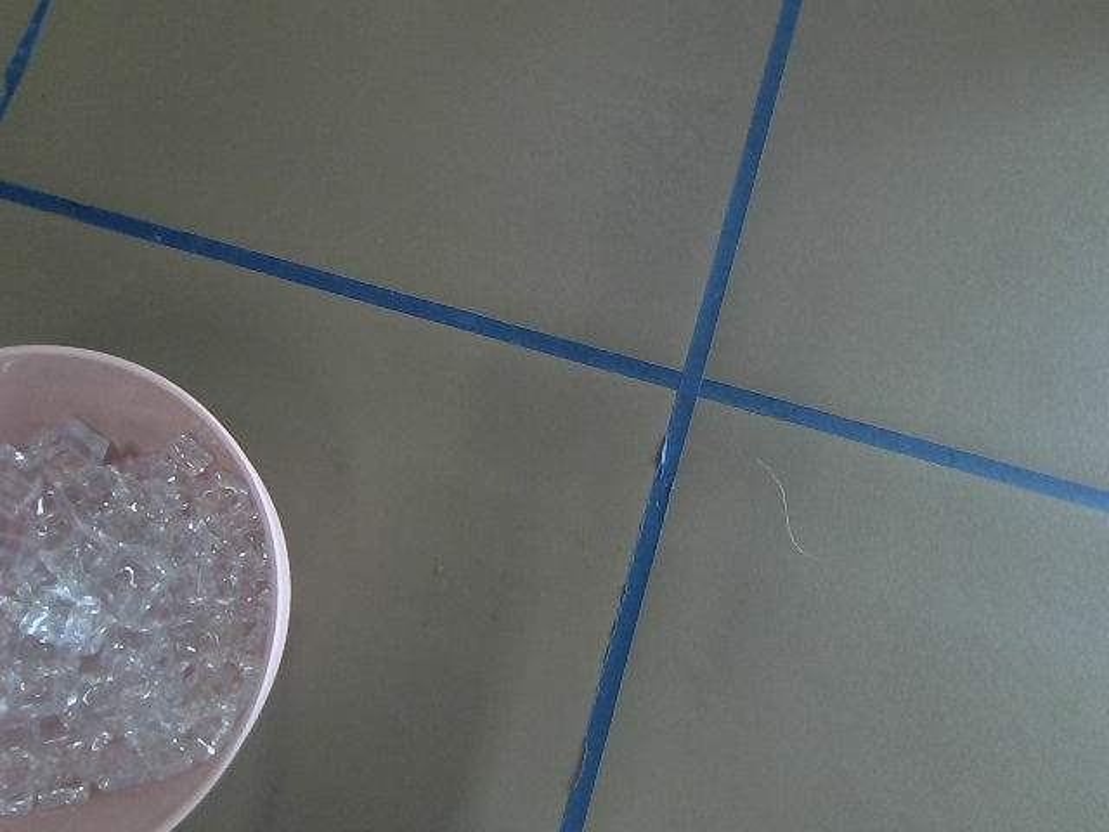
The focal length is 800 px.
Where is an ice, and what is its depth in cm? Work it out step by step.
Pixel: (136, 602)
Edges: (136, 456), (136, 784)
Span in the image = 784 − 456 = 328 px
True span ≈ 14.0 cm
Distance from the camera = focal length × true span / span in the image = 800 × 14.0 / 328 = 34.1 cm
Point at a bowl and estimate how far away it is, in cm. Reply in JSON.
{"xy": [136, 408], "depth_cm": 34.4}
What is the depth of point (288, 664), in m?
0.38
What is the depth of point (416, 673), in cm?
38.2
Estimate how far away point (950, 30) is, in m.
0.45
